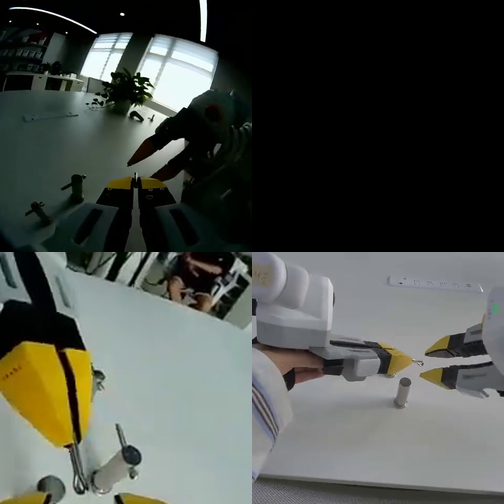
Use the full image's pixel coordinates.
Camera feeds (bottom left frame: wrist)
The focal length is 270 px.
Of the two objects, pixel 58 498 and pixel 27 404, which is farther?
pixel 58 498

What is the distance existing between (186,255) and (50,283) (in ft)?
7.32

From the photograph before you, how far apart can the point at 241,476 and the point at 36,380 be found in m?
0.37

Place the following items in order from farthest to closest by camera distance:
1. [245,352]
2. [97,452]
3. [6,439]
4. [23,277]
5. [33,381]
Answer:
[245,352] > [97,452] > [6,439] > [23,277] > [33,381]

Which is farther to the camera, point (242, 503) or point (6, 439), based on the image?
point (242, 503)

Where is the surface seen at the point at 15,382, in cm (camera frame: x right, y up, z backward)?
(-4.5, -0.2, -10.2)

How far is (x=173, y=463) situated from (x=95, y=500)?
0.12 meters

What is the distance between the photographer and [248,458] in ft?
1.31

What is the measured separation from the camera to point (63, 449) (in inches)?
9.96

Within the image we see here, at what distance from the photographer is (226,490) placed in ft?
1.06

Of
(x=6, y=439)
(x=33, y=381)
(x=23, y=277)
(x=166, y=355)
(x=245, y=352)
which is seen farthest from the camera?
(x=245, y=352)

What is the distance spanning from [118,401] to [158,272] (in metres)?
2.42

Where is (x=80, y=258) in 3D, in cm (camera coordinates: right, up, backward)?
(-41.5, 121.1, -248.4)

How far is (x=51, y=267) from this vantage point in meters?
0.15

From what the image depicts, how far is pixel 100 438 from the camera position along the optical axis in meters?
0.29

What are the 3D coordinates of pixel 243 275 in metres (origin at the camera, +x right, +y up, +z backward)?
(1.726, 1.408, -3.309)

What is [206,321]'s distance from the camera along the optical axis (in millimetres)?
749

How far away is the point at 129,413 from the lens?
33.5 cm

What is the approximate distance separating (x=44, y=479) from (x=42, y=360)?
9.3 centimetres

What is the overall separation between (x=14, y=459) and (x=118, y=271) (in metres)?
0.80

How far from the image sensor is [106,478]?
223mm

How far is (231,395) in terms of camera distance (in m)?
0.51

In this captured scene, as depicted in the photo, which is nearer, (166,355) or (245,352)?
(166,355)
